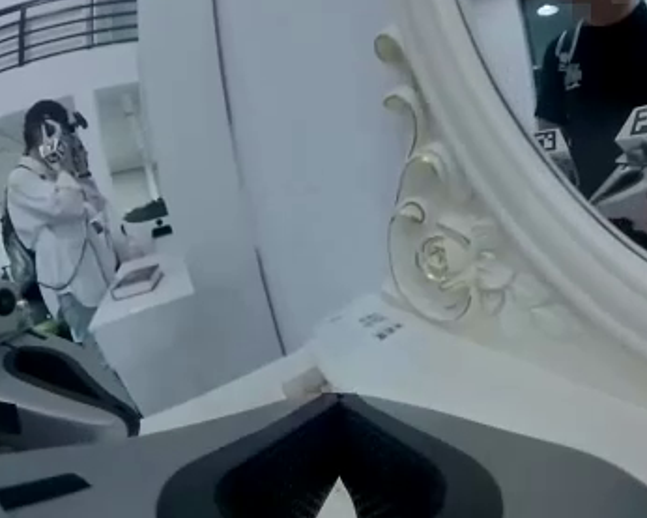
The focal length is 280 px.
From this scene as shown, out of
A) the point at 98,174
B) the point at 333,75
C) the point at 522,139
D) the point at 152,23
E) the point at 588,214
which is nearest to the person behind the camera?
the point at 588,214

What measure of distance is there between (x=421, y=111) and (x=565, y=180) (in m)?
0.141

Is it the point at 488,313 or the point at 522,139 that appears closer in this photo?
the point at 522,139

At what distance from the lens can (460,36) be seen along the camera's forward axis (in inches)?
7.19

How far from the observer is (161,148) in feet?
2.532

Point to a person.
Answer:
[51, 225]

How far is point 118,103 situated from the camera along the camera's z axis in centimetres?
251.3

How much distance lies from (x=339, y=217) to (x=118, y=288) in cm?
104.0

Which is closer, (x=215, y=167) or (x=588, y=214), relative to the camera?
(x=588, y=214)

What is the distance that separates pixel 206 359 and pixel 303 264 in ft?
1.955

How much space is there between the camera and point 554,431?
0.152 metres

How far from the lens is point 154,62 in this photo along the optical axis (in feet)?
2.284

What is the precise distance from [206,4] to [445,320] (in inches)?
44.31

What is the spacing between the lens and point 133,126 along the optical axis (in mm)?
2668

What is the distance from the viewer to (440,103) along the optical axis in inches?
8.19

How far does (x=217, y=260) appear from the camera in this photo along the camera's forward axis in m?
0.921

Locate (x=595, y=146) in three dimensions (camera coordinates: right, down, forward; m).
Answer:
(0.202, -0.084, 0.147)

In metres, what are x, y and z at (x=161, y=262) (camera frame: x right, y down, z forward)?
(-0.760, 0.020, 1.246)
